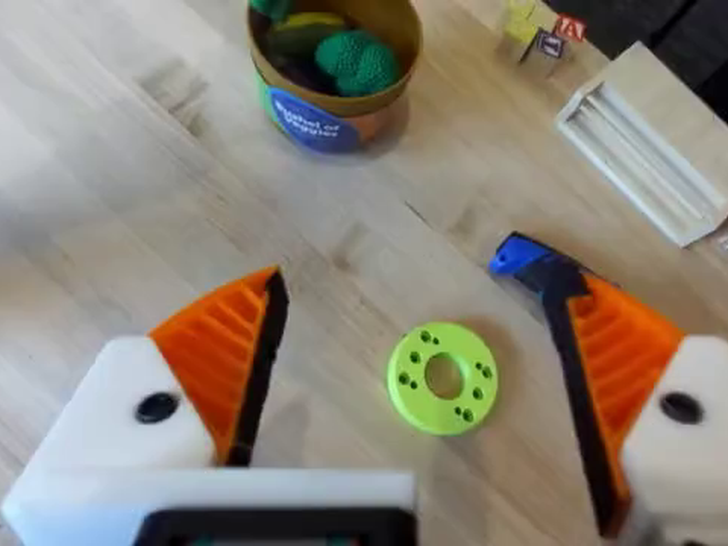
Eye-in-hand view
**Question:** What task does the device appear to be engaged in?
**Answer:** Positioning to grasp an object

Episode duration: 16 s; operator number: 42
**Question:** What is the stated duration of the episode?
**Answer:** 16 seconds

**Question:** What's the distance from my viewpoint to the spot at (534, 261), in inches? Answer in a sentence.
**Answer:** The z-distance from the camera to the spot at (534, 261) is 18.3 inches.

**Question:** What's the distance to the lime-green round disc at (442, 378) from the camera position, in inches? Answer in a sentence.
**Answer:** The lime-green round disc at (442, 378) lies at roughly 17.5 inches from the camera.

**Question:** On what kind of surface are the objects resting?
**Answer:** The objects are resting on a light wooden surface.

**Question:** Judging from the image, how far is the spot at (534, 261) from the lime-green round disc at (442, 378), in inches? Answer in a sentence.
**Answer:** As the crow flies, the spot at (534, 261) to the lime-green round disc at (442, 378) is 5.0 inches.

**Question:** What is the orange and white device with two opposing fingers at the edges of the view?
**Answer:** Gripper

